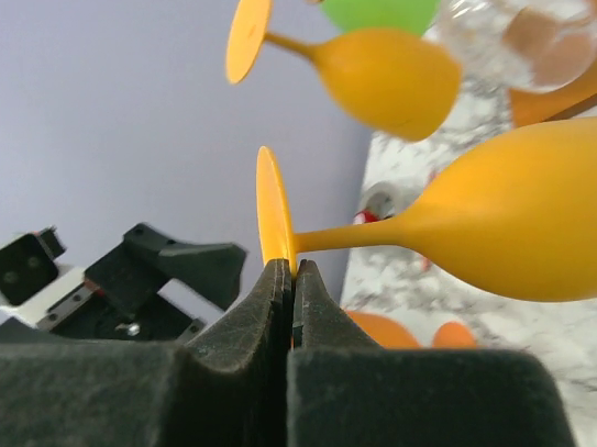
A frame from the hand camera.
[request] Which of point (158, 185) and point (346, 9) is at the greater distance from the camera? Answer in a sentence.
[reply] Ranking point (158, 185) and point (346, 9) by depth, the farther comes out as point (158, 185).
[request] How far does the camera sit from point (139, 253)? Answer in a sentence.
[reply] Along the camera's viewing axis, point (139, 253) is 13.0 inches out.
[request] What distance is point (543, 23) from the camera at? Answer in a sentence.
[reply] In camera coordinates, point (543, 23) has a depth of 9.3 inches.
[request] Point (527, 317) or point (216, 114), which one's closer? Answer in a sentence.
[reply] For point (216, 114) versus point (527, 317), closer to the camera is point (527, 317).
[request] Checking: how far is point (346, 9) from point (139, 253)? Answer in a sentence.
[reply] The distance of point (346, 9) from point (139, 253) is about 10.5 inches.
[request] Need depth of point (306, 53) from the camera. Answer in a sentence.
[reply] From where the picture was taken, point (306, 53) is about 12.5 inches away.
[request] What's the 3D distance point (306, 53) to point (158, 185)? Answer in a sentence.
[reply] The real-world distance between point (306, 53) and point (158, 185) is approximately 16.6 inches.
[request] Straight-line distance, point (527, 317) to point (216, 114)? Answer in a sentence.
[reply] A straight line from point (527, 317) to point (216, 114) would be 20.8 inches long.
